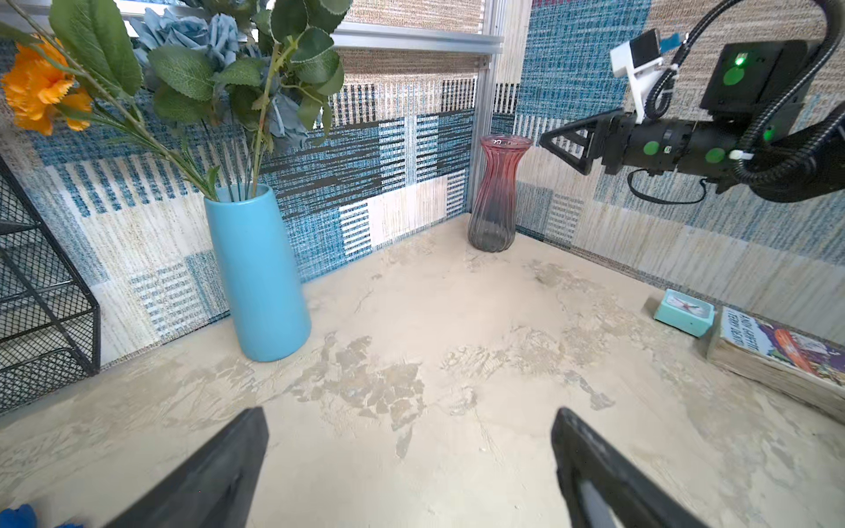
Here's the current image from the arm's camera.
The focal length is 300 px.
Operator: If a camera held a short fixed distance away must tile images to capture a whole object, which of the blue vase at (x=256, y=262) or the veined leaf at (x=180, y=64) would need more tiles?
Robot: the blue vase
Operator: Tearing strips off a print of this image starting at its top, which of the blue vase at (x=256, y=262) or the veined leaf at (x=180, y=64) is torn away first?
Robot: the veined leaf
